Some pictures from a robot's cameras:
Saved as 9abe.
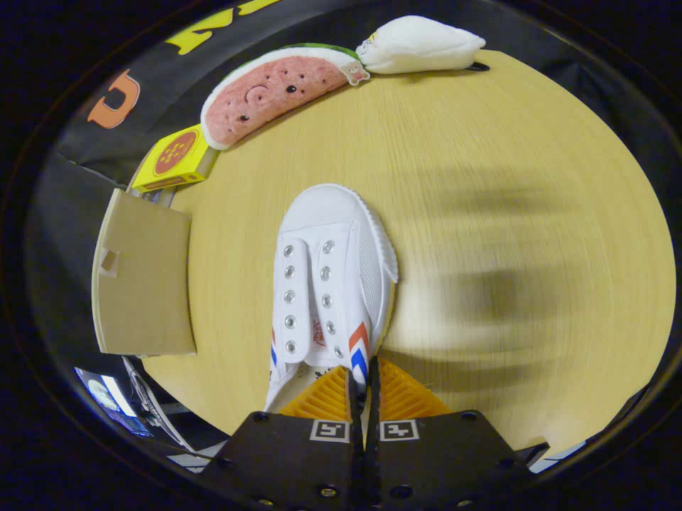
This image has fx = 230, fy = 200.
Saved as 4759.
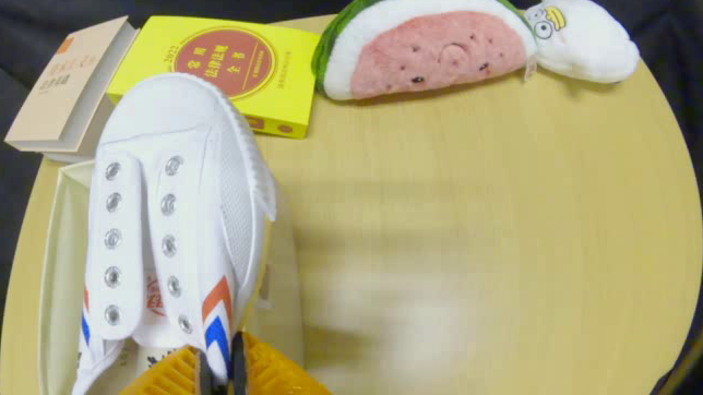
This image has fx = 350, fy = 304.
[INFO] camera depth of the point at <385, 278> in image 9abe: 13.3cm
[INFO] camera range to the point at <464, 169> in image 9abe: 15.1cm
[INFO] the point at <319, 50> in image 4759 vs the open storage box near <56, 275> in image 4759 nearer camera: the open storage box near <56, 275> in image 4759
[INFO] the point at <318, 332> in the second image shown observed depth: 32.5cm
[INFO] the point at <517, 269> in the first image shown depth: 11.7cm
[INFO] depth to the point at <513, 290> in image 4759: 32.8cm
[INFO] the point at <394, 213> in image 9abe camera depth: 16.8cm
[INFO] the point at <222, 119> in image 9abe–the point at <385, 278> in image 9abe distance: 34.5cm
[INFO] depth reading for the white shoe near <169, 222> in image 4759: 12.4cm
